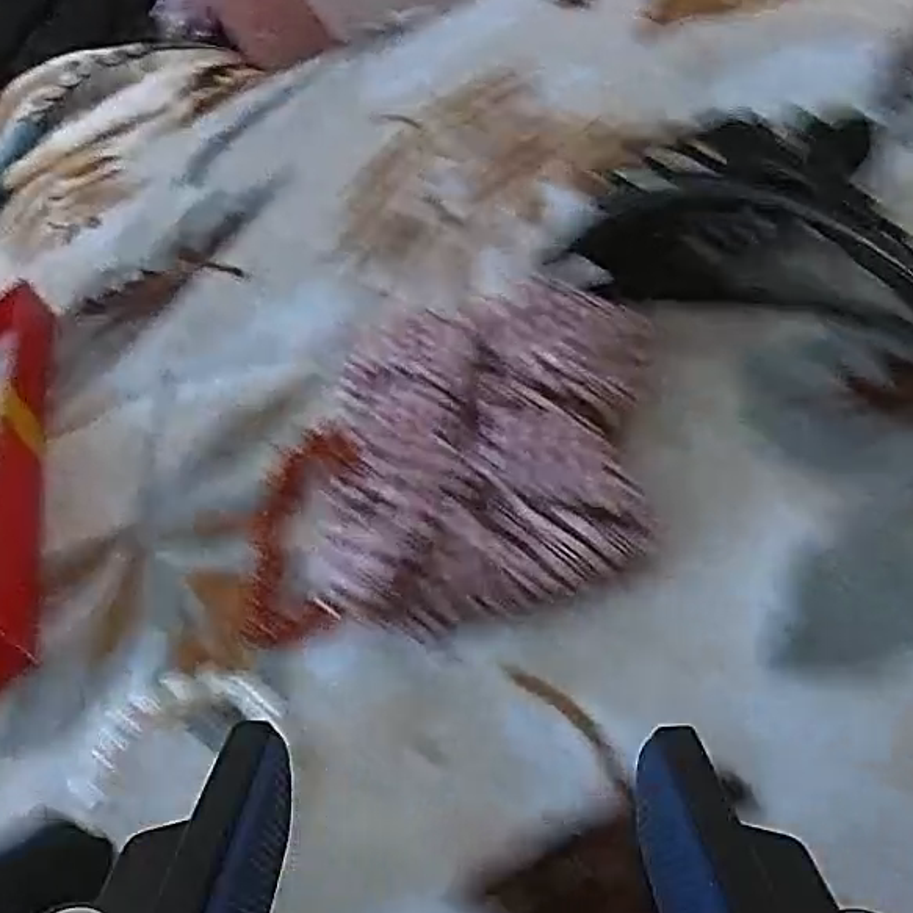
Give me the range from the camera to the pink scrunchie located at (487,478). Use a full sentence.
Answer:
Seen from the camera, the pink scrunchie located at (487,478) lies at a depth of 20.6 centimetres.
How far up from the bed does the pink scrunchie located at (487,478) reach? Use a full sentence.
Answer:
The pink scrunchie located at (487,478) rises 2.5 centimetres from the bed.
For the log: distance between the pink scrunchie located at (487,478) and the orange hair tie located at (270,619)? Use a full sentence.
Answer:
Taking depth into account, the pink scrunchie located at (487,478) and the orange hair tie located at (270,619) are 7.7 centimetres apart.
